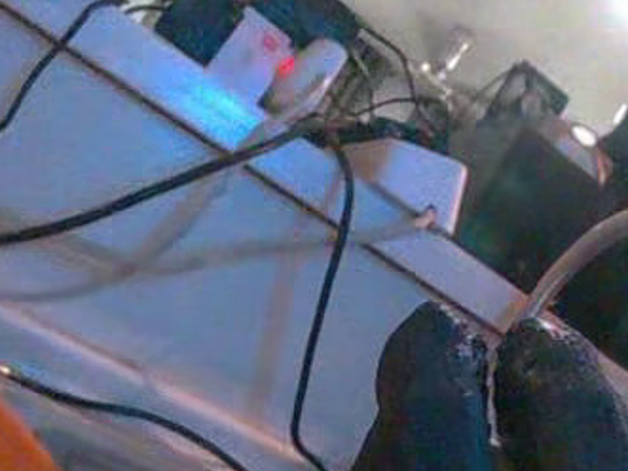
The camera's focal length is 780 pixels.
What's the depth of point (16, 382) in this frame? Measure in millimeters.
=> around 496 millimeters
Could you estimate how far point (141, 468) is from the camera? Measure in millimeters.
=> around 471 millimeters
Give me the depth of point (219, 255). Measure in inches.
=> around 21.2 inches
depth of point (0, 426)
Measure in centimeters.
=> around 27.5 centimeters
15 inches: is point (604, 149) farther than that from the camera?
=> yes
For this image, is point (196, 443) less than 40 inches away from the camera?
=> yes
